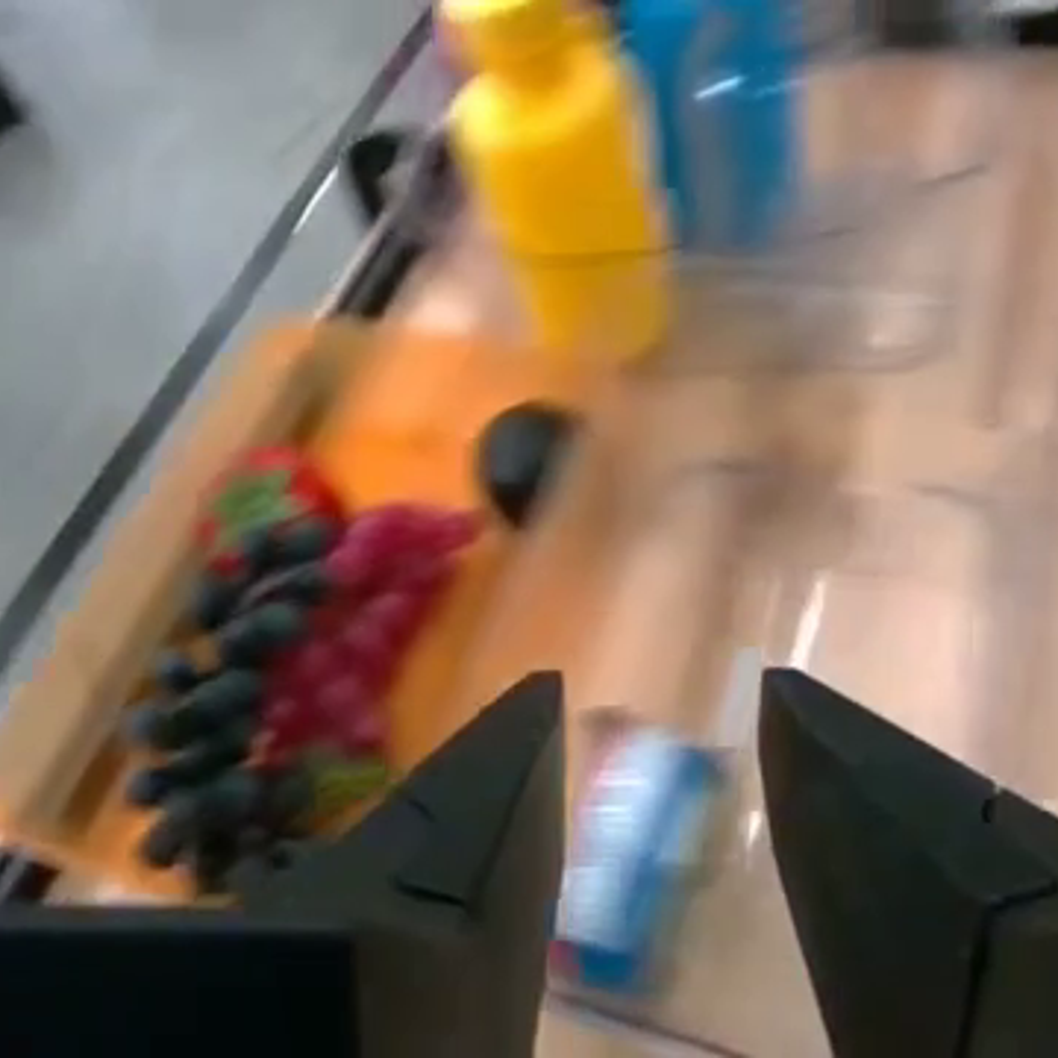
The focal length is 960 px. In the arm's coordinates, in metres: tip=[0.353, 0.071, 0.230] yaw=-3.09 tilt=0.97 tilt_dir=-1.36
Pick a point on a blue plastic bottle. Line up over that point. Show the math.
Blue plastic bottle: at (712, 45)
Going straight down, the gripper lands at: (785, 1012)
Offset right in the image ≈ 0.018 m, after correcting for the viewing angle (in raw pixels, the point is left of the landing spot)
Offset up in the image ≈ 0.299 m
Image right, in the arm's axes = (cos(yaw), sin(yaw)) = (cos(-3.09), sin(-3.09)) = (-0.999, -0.052)
Image up, in the arm's axes = (-sin(yaw), cos(yaw)) = (0.052, -0.999)
Move = offset right × image right + offset up × image up = 0.018 × (-0.999, -0.052) + 0.299 × (0.052, -0.999) = (-0.002, -0.300) m
New position = tip + move = (0.353, 0.071) + (-0.002, -0.300) = (0.351, -0.229) m
Length of the move = √((-0.002)² + (-0.300)²) = 0.300 m
Lined up to begin with (within 0.02 m)? 0.300 ≥ 0.02, so no
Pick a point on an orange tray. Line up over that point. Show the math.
Orange tray: at (374, 395)
Going straight down, the gripper lands at: (785, 1012)
Offset right in the image ≈ -0.167 m
Offset up in the image ≈ 0.280 m
Image right, in the arm's axes = (cos(yaw), sin(yaw)) = (cos(-3.09), sin(-3.09)) = (-0.999, -0.052)
Image up, in the arm's axes = (-sin(yaw), cos(yaw)) = (0.052, -0.999)
Move = offset right × image right + offset up × image up = -0.167 × (-0.999, -0.052) + 0.280 × (0.052, -0.999) = (0.181, -0.271) m
New position = tip + move = (0.353, 0.071) + (0.181, -0.271) = (0.534, -0.200) m
Length of the move = √(0.181² + (-0.271)²) = 0.326 m
Lined up to begin with (within 0.02 m)? 0.326 ≥ 0.02, so no
